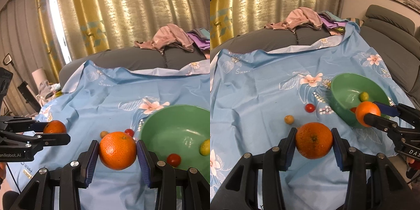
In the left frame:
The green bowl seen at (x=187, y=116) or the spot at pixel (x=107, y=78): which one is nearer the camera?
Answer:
the green bowl seen at (x=187, y=116)
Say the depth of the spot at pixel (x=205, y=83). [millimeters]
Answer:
373 mm
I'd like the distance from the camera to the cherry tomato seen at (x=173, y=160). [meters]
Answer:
0.168 m
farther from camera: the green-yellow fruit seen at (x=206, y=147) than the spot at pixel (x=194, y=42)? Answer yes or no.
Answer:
no
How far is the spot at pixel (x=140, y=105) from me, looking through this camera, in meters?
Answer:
0.357 m
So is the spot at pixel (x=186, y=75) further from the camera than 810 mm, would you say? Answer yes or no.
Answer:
no
